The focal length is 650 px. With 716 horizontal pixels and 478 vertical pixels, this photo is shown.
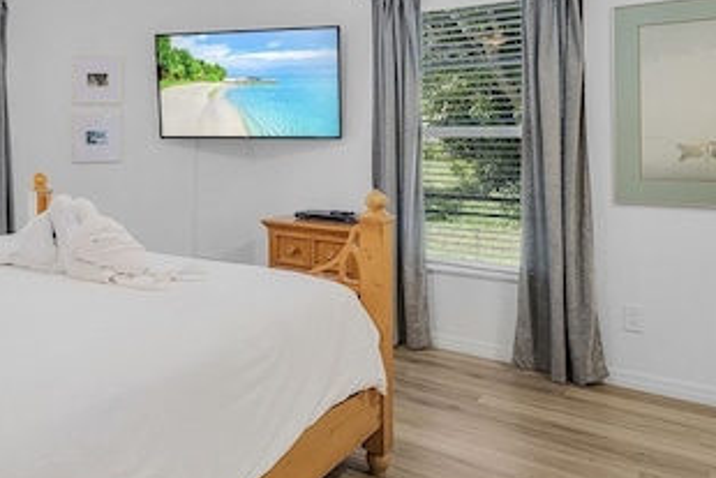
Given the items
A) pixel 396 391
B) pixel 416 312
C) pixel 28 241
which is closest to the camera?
pixel 28 241

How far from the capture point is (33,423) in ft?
4.01

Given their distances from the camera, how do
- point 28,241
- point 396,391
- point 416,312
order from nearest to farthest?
point 28,241
point 396,391
point 416,312

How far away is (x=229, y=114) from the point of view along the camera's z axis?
172 inches

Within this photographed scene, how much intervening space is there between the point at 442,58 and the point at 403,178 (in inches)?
30.9

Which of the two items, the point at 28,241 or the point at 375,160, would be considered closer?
the point at 28,241

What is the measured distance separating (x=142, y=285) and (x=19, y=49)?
104 inches

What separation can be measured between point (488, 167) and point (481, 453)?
5.80 ft

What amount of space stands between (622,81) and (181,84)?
2679 millimetres

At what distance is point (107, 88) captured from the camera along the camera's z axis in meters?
4.29

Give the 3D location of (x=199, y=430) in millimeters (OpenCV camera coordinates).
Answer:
(-399, 464, 1631)

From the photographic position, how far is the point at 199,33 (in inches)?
169

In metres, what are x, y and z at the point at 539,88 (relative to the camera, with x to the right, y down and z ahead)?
(0.96, -0.85, 3.77)

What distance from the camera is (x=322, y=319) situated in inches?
88.3

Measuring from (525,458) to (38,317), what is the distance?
2039 millimetres

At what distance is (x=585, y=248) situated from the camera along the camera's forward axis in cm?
379

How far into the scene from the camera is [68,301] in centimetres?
199

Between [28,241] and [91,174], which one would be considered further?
[91,174]

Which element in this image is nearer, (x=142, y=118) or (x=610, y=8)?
(x=610, y=8)

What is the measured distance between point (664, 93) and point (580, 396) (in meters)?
1.58

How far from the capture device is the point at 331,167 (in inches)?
178

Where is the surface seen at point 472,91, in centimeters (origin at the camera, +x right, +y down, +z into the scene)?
(66, -92, 409)

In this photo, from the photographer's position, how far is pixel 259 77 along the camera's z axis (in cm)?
430
